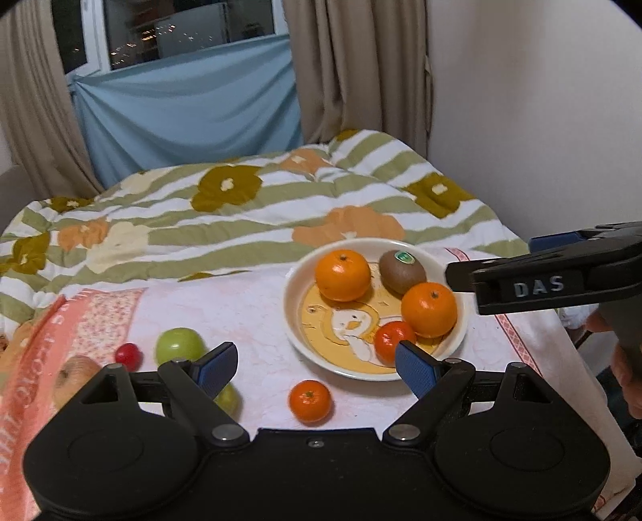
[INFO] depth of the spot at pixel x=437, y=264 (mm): 337
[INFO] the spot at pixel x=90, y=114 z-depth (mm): 1040
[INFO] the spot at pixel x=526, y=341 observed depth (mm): 277
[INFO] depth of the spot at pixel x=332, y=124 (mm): 1169
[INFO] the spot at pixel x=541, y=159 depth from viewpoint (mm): 704
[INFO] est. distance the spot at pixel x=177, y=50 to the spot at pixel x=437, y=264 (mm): 1527
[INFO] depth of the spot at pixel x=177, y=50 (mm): 1021
